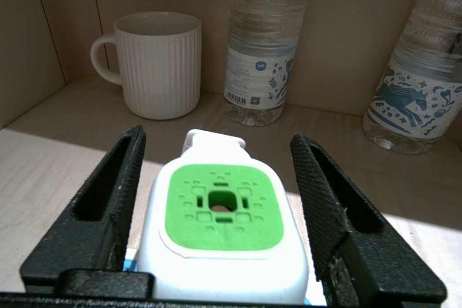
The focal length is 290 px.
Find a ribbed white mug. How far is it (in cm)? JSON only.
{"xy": [158, 64], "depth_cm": 28.2}
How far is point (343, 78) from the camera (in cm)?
31.9
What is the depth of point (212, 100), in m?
0.364
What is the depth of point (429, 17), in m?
0.223
